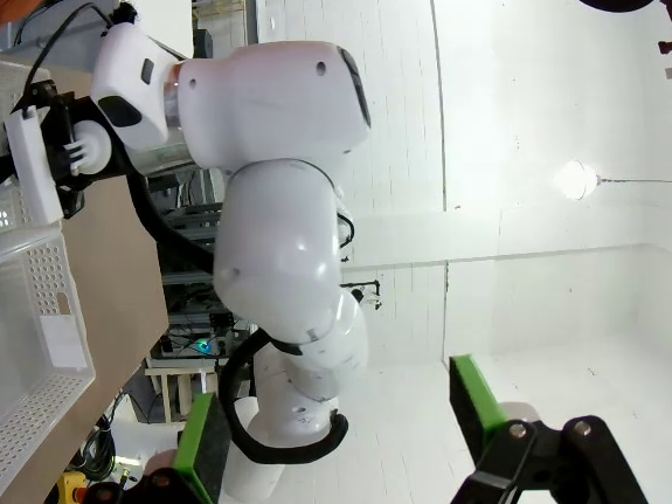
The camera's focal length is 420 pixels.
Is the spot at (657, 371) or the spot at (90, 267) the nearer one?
The spot at (90, 267).

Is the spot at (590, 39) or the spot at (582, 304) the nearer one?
The spot at (590, 39).

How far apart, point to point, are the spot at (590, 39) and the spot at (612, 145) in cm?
112cm.

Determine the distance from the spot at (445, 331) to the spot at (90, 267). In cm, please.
398cm.

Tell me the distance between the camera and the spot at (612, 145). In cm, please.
368cm.

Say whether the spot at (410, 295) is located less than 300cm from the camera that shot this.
No.

